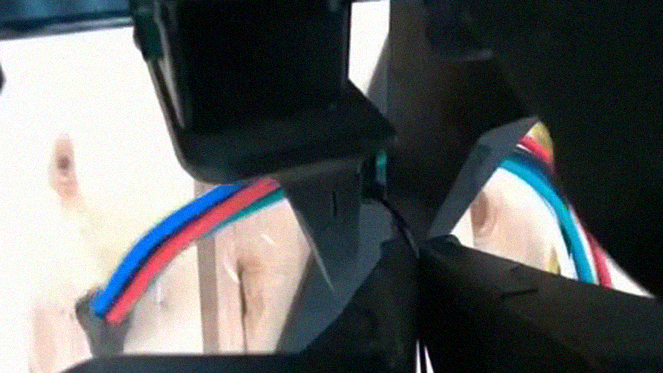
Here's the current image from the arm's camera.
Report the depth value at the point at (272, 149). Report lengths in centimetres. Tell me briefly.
I'd estimate 7.6 centimeters.
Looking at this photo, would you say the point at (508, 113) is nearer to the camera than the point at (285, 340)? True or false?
true
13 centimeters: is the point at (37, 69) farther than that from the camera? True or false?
true
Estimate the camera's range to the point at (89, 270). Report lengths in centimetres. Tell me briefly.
About 20.1 centimeters.
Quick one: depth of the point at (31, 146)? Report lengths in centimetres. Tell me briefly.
Its depth is about 19.9 centimeters.
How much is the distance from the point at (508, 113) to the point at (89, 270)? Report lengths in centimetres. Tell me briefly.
I'd say 17.6 centimeters.
